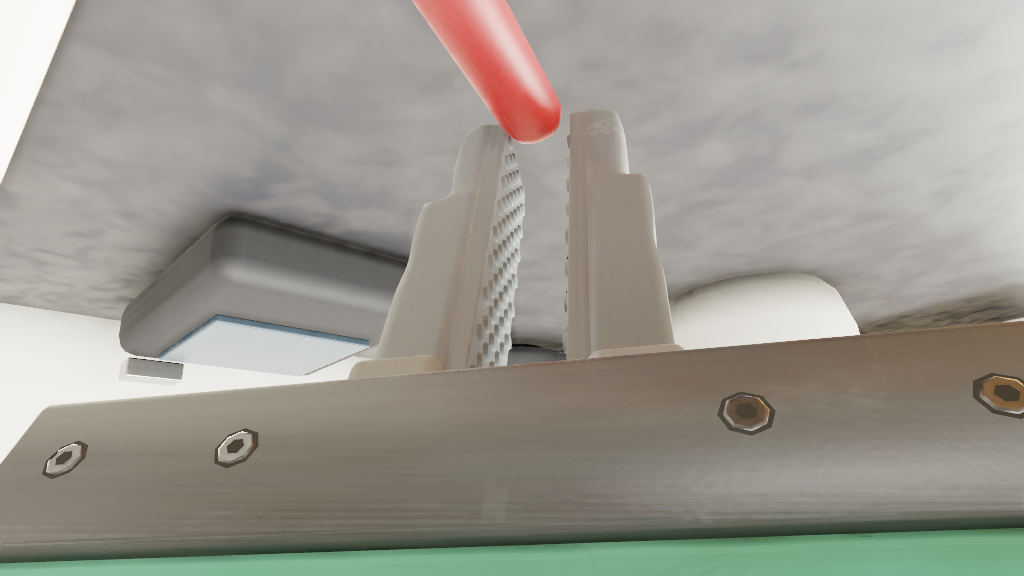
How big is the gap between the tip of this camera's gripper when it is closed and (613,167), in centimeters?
3.1

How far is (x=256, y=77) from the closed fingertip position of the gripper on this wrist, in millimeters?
253

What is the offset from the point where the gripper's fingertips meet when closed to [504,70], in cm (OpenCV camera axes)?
(-0.9, -0.8, -3.4)

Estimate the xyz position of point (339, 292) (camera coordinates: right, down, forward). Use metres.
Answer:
(-0.134, 0.003, 0.512)

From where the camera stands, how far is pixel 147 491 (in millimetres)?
66

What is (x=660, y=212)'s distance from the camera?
0.517 m

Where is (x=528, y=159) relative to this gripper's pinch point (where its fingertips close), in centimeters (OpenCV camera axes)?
(0.3, -5.5, 28.4)

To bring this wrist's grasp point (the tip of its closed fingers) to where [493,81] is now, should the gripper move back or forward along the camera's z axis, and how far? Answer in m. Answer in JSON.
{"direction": "back", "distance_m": 0.032}

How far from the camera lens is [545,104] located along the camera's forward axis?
12.8 cm

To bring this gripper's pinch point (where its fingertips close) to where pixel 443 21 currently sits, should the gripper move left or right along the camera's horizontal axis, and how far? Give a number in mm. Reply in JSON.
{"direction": "left", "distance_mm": 19}

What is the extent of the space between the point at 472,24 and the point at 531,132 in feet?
0.101

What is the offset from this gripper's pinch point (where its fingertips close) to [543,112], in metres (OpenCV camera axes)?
(-0.002, -0.004, -0.021)

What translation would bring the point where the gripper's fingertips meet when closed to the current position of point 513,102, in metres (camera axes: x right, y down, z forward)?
(-0.008, -0.005, -0.026)

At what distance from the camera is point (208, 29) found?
31.0cm

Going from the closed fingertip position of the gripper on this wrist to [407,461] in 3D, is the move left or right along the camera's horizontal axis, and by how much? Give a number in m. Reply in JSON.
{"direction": "left", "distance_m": 0.018}

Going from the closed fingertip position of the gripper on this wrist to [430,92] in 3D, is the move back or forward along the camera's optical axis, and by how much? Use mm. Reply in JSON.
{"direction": "forward", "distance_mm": 213}

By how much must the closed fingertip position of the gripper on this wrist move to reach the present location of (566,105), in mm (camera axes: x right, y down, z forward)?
(24, -75, 231)

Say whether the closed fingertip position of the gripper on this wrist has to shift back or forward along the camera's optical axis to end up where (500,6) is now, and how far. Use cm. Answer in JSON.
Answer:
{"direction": "back", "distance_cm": 4.3}
